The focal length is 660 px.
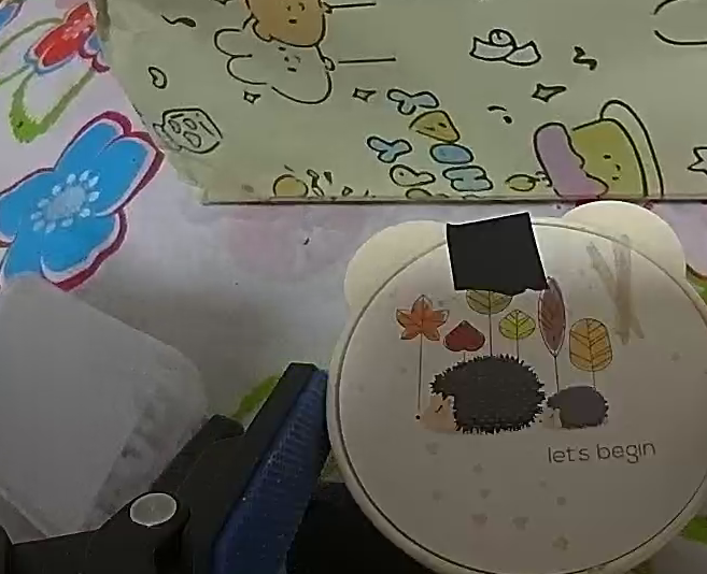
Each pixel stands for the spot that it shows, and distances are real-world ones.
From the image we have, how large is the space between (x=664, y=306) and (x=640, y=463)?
0.03 meters

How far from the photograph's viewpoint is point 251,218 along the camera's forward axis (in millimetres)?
217

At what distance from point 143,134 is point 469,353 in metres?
0.19

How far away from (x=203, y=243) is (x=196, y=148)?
0.04m

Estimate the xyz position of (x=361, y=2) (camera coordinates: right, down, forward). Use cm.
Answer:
(0.0, -6.1, 13.4)

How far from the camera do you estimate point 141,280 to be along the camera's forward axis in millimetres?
215

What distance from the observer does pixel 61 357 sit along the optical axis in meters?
0.17

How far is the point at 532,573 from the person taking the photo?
97 millimetres

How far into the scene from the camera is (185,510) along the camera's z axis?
85 millimetres

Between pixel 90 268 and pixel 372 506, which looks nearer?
pixel 372 506

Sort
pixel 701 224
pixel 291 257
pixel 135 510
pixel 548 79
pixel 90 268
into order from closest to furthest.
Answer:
pixel 135 510 → pixel 548 79 → pixel 701 224 → pixel 291 257 → pixel 90 268

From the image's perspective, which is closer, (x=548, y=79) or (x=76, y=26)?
(x=548, y=79)

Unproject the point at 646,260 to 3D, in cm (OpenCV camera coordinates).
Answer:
(5.7, -0.5, 12.0)

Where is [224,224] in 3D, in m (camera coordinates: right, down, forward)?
(-0.044, -0.020, 0.219)

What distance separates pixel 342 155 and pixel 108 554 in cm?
13.0

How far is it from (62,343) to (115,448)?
3.8 cm

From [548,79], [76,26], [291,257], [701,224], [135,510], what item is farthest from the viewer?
[76,26]

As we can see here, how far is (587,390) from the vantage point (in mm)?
110

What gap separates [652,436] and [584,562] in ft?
0.08

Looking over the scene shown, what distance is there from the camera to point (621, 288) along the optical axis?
0.12 metres

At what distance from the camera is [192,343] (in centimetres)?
19.5

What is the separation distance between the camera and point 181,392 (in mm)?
158

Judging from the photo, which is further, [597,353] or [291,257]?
[291,257]
